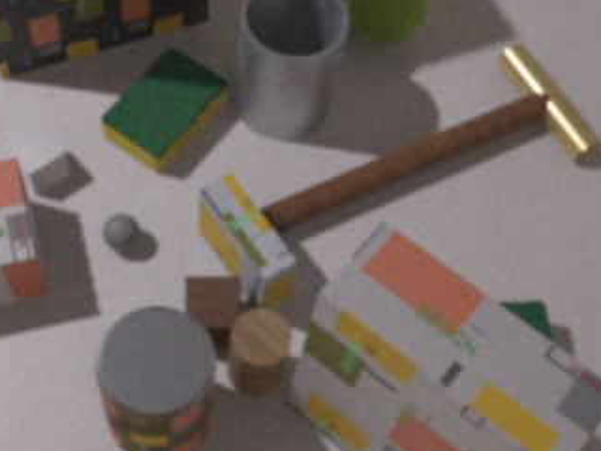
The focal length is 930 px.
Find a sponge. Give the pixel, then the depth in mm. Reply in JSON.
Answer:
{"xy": [164, 109], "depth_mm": 738}

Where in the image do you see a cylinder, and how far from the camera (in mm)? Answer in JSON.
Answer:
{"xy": [258, 352], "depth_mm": 611}

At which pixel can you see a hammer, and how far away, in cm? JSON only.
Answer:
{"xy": [449, 145], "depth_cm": 75.7}

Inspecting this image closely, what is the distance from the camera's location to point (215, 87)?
2.473 ft

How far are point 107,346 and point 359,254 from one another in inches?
6.56

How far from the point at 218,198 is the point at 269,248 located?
0.053 meters

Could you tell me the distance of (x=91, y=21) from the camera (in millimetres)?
758

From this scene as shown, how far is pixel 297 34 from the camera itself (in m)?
0.770

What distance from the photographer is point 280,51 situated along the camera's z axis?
0.791 meters

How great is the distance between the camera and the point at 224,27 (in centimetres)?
82.2

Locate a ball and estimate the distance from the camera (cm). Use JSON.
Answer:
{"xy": [121, 232], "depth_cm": 68.5}

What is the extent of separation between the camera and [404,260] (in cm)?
50.7

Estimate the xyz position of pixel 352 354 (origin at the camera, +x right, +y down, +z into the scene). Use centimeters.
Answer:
(2.9, 7.2, 52.3)

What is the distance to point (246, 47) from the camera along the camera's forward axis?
69.7 centimetres

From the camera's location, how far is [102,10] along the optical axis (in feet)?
2.469

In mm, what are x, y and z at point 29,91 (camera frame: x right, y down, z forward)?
(-228, -113, 769)
